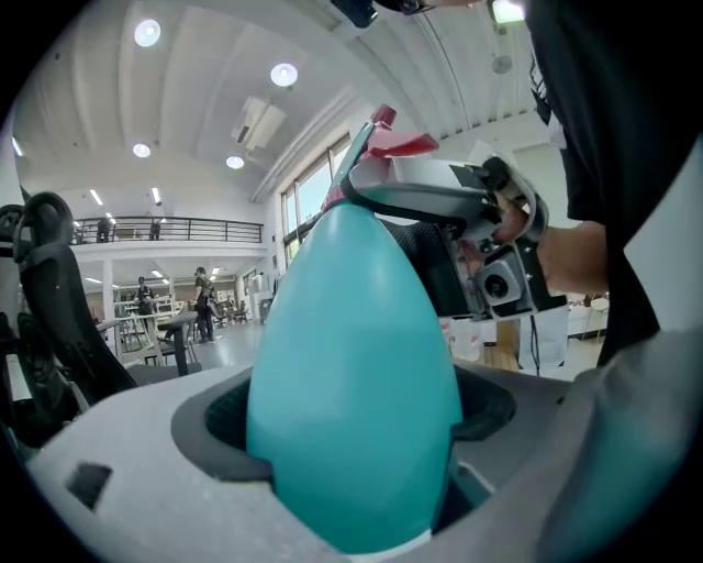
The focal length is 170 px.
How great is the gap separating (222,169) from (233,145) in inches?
48.05

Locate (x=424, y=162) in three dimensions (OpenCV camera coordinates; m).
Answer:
(0.042, -0.069, 0.080)

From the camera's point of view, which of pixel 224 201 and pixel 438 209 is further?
pixel 224 201

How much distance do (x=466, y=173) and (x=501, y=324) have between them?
2.387 m

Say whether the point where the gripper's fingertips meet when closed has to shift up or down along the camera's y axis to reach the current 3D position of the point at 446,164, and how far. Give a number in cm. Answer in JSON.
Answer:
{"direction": "up", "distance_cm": 12.4}

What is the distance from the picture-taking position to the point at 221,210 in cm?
443.7

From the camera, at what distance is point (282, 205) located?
5.249m

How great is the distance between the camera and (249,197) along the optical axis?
5168 millimetres

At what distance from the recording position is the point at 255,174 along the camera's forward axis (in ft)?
15.698

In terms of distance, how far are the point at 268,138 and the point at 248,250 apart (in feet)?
11.706

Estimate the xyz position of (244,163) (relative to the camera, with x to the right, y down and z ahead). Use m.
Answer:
(-3.499, -3.811, 4.173)

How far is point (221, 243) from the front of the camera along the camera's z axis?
14.622 feet

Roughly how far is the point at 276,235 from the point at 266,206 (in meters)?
1.490

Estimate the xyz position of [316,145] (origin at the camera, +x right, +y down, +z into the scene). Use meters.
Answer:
(-0.895, -3.437, 3.506)

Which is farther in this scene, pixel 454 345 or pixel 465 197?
pixel 454 345

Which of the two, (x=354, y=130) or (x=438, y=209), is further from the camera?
(x=354, y=130)

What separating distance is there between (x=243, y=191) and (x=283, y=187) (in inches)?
62.99

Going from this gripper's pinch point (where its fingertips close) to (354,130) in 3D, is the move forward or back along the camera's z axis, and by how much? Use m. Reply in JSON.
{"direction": "forward", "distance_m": 2.690}

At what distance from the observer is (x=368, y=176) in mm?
78

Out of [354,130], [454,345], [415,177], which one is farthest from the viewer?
[354,130]

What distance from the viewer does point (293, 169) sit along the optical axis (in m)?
4.231

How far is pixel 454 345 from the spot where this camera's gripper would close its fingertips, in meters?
1.684

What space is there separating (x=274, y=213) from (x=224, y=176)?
2.302 m

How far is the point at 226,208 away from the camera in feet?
14.988

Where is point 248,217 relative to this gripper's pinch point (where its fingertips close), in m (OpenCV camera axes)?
(-3.719, -2.327, 5.094)

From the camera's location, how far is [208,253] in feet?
13.654

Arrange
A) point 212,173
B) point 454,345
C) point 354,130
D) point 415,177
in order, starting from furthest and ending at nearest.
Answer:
point 212,173
point 354,130
point 454,345
point 415,177
